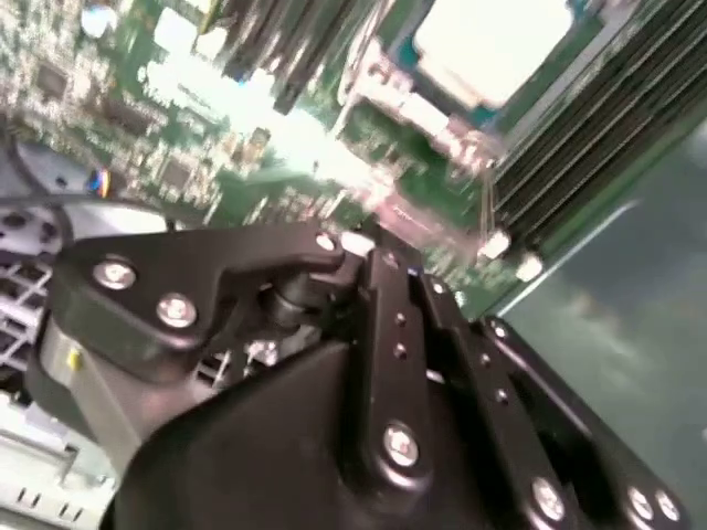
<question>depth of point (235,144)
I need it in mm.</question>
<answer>187 millimeters.</answer>
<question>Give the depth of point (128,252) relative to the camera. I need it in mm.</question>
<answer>76 millimeters.</answer>
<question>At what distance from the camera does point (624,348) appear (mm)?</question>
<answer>213 millimeters.</answer>
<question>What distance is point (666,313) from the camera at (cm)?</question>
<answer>20.0 centimeters.</answer>
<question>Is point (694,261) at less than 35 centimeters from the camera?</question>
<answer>Yep.</answer>
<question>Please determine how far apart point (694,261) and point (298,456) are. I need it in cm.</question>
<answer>19.6 centimeters.</answer>
